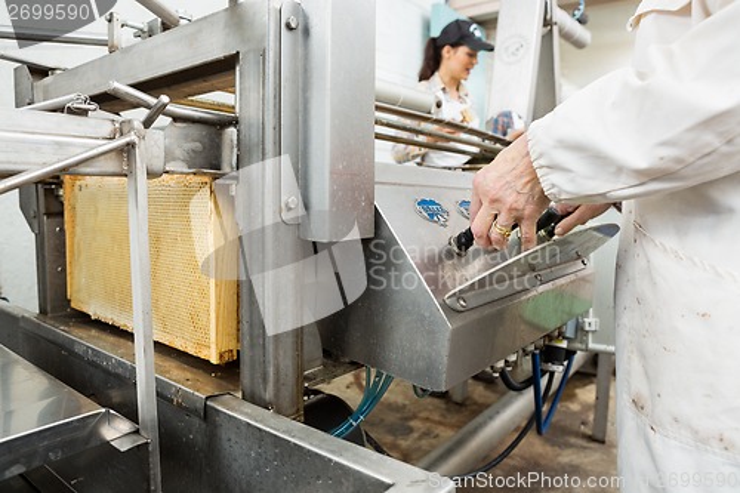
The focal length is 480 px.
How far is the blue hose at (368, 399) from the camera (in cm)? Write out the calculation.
Opposite edges: (381, 371), (343, 438)
True size ≈ 13.9 cm
Size in the image = √((381 - 343)² + (438 - 371)²) = 77 px
Distance from the camera = focal length · true size / size in the image = 480 · 13.9 / 77 = 86.6 cm
